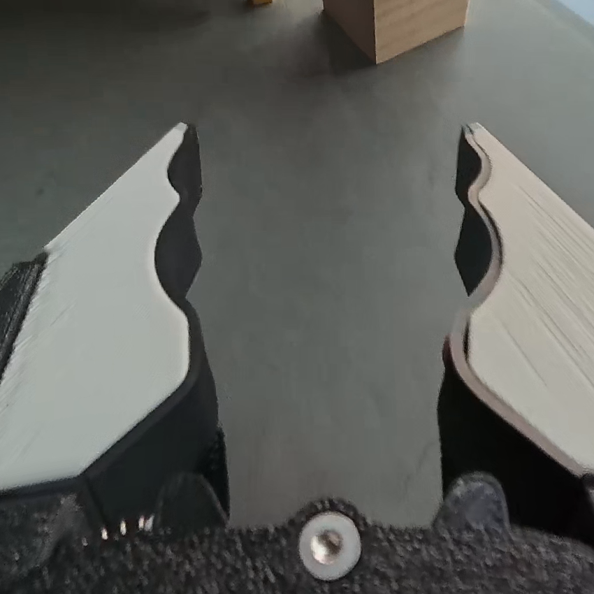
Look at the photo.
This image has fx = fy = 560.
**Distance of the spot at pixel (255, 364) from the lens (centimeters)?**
19.6 centimeters

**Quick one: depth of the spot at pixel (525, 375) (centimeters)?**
7.4 centimeters

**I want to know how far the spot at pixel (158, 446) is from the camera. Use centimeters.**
7.3 centimeters

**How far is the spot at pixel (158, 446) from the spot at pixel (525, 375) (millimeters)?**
46 millimeters

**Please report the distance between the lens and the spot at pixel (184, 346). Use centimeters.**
8.0 centimeters

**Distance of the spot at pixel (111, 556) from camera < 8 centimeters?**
yes

